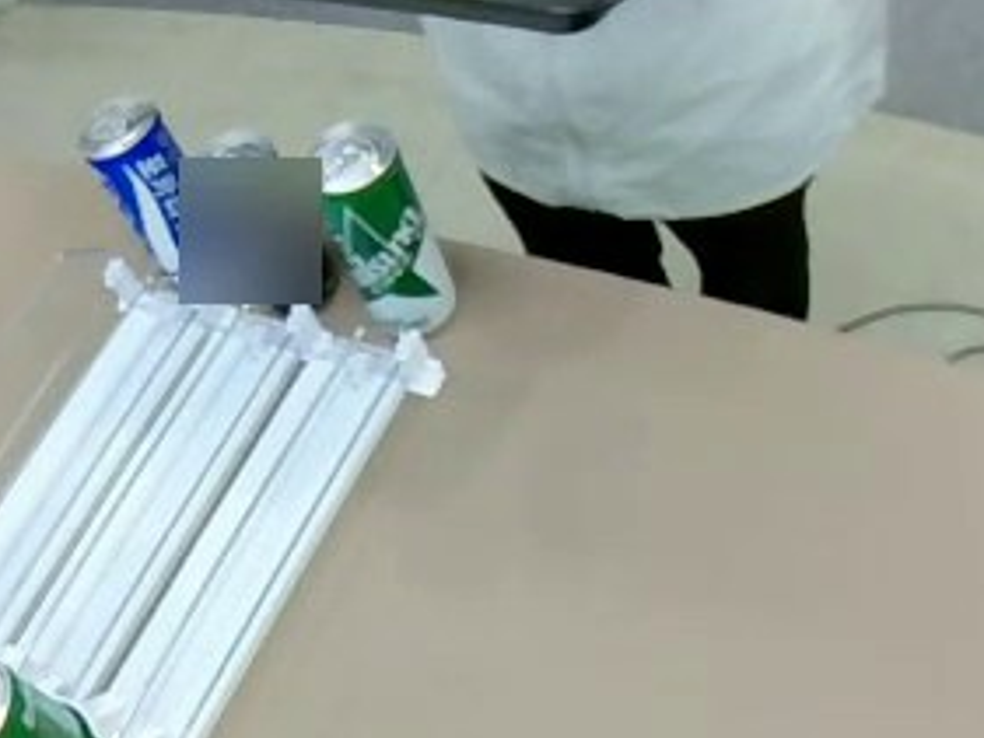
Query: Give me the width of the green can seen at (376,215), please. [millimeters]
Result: 52 millimeters
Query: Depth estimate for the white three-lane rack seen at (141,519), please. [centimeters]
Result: 72.8 centimeters
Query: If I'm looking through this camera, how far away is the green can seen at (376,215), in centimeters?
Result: 64.6 centimeters
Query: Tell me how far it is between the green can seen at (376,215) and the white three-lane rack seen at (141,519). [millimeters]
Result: 222 millimeters
